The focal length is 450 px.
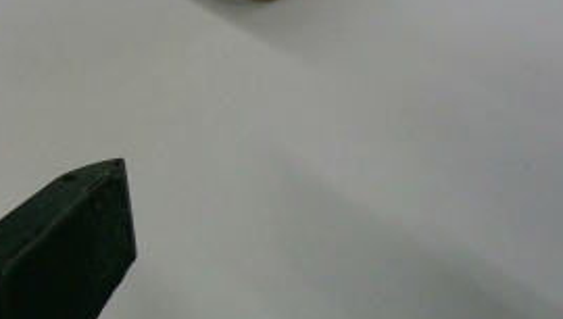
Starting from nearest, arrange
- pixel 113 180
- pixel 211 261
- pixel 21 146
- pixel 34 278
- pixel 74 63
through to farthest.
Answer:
1. pixel 34 278
2. pixel 113 180
3. pixel 211 261
4. pixel 21 146
5. pixel 74 63

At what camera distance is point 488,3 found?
18.1 cm

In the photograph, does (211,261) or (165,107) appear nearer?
(211,261)

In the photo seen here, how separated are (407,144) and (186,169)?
0.080 m

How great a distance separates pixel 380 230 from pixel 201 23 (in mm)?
128

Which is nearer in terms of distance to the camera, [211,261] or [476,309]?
[476,309]

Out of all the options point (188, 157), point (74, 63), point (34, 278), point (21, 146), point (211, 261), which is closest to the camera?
point (34, 278)

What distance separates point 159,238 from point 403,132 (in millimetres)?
91

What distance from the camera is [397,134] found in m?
0.158

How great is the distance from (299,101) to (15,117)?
0.123 meters

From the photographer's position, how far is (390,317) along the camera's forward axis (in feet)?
0.419

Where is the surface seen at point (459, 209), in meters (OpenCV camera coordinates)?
(0.056, 0.016, 0.139)

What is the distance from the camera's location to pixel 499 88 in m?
0.159

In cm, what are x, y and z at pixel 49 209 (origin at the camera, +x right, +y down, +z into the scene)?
(-3.6, 0.8, 7.4)

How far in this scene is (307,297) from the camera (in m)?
0.135

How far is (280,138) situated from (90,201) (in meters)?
0.094

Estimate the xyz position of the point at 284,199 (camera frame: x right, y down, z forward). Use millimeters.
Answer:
(1, 13, 153)

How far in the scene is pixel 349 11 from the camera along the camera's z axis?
19.4cm

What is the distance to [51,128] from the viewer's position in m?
0.193

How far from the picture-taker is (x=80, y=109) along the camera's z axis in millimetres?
195

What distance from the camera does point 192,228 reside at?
15.5 cm

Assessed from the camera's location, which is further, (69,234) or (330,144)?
(330,144)

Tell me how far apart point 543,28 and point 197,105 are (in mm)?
140
